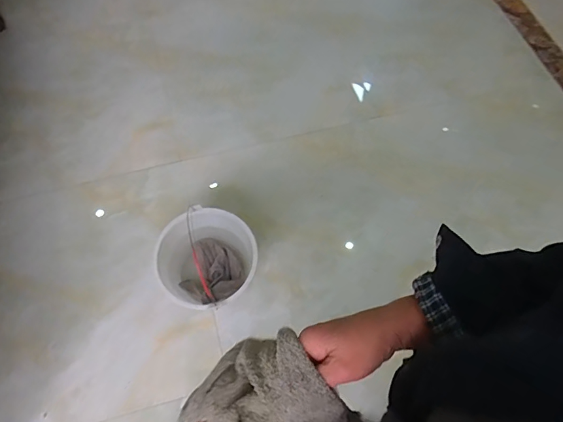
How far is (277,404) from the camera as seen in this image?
36.1 centimetres

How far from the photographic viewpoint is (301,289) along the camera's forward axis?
1371 millimetres

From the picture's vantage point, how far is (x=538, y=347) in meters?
0.342

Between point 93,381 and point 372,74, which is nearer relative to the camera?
point 93,381

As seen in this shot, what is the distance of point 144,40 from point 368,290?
1.305 meters

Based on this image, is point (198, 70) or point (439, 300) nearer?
point (439, 300)

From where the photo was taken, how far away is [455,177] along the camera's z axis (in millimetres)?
1666

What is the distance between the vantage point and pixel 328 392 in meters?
0.359

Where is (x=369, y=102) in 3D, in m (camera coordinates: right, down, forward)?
(0.353, -0.437, 1.669)

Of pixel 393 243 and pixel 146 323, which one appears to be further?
pixel 393 243

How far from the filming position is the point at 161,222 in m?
1.415

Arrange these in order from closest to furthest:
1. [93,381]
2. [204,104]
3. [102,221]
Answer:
[93,381]
[102,221]
[204,104]

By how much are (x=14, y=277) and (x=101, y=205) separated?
341 mm

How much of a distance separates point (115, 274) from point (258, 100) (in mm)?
894

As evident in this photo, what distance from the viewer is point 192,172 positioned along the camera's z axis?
1.419m

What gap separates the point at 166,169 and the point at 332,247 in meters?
0.641

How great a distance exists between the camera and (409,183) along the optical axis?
5.314 ft

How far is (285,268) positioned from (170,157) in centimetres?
60.1

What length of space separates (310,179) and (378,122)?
1.252 feet

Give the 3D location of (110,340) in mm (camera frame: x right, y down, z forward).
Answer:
(-524, 398, 1259)

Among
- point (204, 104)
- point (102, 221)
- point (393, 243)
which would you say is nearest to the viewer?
point (102, 221)

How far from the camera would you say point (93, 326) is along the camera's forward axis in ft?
4.149

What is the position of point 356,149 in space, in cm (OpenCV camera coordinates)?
(29.2, -24.1, 161.9)
